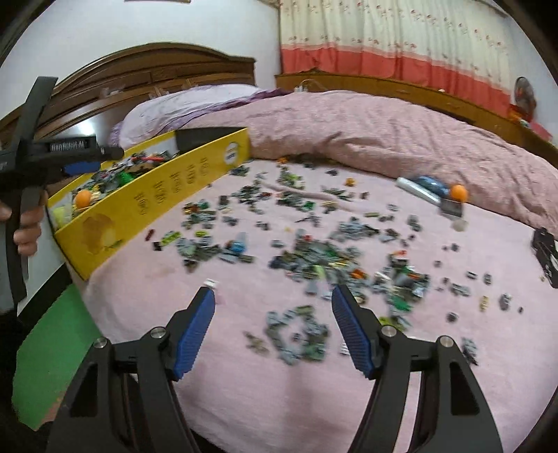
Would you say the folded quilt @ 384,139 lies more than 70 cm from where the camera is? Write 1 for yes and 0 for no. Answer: 0
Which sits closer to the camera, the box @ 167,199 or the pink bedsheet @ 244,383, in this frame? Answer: the pink bedsheet
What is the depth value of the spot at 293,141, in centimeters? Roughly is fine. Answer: ~48 cm
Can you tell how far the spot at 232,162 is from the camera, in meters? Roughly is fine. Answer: ~0.50 m
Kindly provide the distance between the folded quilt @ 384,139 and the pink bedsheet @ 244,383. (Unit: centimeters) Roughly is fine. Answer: ~52 cm
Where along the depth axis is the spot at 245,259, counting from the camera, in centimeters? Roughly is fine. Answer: ~24 cm
